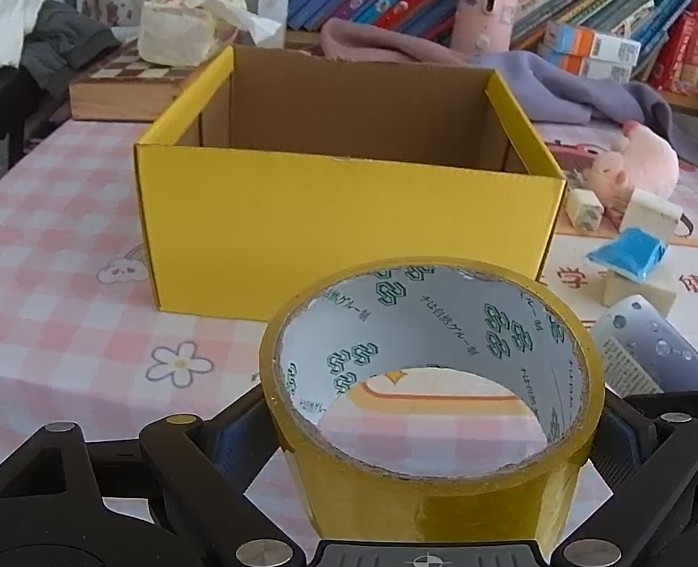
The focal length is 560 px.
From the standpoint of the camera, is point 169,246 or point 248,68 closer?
point 169,246

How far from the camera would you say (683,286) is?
421 millimetres

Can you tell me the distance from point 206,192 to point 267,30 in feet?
1.35

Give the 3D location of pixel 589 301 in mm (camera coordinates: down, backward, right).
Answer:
(15, -396, 181)

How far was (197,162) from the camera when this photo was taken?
0.942 ft

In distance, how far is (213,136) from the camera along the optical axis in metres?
0.44

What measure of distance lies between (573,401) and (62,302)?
1.130 ft

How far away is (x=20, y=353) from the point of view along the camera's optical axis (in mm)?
314

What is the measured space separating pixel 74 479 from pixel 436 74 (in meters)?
0.45

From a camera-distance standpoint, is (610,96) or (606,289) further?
(610,96)

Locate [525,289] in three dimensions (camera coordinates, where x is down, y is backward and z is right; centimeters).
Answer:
(0.2, -14.2, 4.6)

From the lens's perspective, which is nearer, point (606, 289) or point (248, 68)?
point (606, 289)

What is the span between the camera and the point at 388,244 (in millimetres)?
317

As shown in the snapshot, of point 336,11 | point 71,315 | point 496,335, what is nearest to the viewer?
point 496,335

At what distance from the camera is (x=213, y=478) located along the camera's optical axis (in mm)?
81

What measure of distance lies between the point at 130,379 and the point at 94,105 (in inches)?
16.14

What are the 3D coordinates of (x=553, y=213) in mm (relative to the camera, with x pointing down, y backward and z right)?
(-40, -303, 116)

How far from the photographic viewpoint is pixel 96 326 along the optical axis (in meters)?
0.34

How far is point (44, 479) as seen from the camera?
8.4cm

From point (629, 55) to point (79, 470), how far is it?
2.924 feet

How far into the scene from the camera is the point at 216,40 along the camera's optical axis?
58.4 cm

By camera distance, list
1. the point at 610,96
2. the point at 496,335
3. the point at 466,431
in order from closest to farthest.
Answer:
1. the point at 496,335
2. the point at 466,431
3. the point at 610,96

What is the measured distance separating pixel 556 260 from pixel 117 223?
363mm
